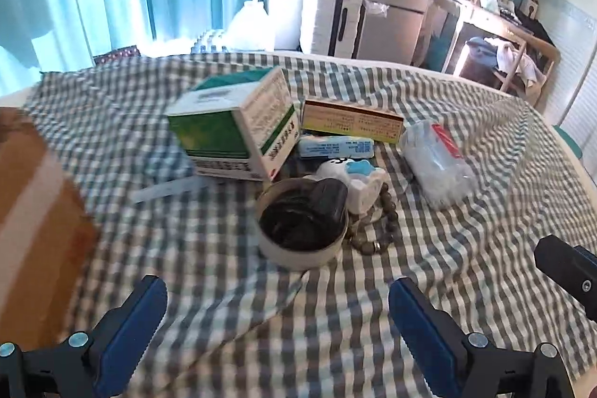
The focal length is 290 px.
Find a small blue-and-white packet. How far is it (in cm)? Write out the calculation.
Pixel: (336, 148)
Edge pixels: (298, 146), (374, 146)
Apparent size = 374 − 298 = 76 px
True size ≈ 7.6 cm
Distance from the camera = focal length × true size / apparent size = 290 × 7.6 / 76 = 29.0 cm
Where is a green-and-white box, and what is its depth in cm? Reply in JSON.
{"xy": [236, 130], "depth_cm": 22.1}
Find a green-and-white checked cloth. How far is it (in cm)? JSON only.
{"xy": [240, 385], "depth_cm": 18.5}
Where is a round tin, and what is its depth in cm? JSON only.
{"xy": [300, 227], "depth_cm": 22.5}
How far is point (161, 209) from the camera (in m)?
0.272
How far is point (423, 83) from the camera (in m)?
0.392
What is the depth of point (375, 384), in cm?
18.7
